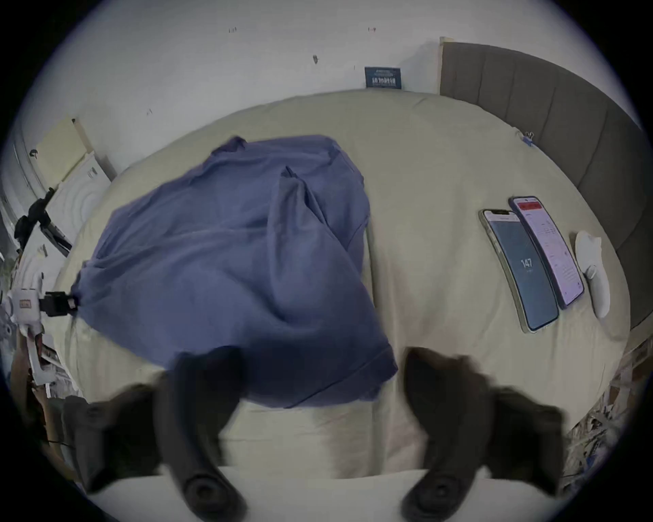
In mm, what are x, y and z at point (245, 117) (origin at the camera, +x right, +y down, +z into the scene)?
(-299, -530, 542)

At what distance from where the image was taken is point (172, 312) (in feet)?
0.640

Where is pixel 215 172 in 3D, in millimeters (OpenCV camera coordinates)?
(-174, -139, 250)

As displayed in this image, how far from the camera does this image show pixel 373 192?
7.85 inches

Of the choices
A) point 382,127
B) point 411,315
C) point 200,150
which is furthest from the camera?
point 200,150

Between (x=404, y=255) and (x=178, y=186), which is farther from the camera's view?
(x=178, y=186)

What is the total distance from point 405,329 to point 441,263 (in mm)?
67

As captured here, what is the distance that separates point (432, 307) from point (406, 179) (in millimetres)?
155

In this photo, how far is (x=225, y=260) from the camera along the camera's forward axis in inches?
8.62

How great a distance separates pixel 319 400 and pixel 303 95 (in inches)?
42.23

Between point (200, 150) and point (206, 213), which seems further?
point (200, 150)

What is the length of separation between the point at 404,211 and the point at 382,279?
80 millimetres

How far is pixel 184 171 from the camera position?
33.2 centimetres

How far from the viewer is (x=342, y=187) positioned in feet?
0.666

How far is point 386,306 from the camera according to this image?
13.7cm

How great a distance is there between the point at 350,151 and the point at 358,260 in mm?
187

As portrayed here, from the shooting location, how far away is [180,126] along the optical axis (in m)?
0.700

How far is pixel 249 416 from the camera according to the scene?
10.2 centimetres

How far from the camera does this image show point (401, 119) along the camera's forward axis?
0.321m

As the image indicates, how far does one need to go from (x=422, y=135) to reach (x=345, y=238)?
27.7 cm

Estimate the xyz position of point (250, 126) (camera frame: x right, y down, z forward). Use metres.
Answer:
(-0.213, -0.378, 0.430)

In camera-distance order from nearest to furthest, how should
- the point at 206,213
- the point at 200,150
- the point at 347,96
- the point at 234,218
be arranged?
the point at 206,213 < the point at 234,218 < the point at 200,150 < the point at 347,96

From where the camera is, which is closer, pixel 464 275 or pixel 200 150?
pixel 464 275
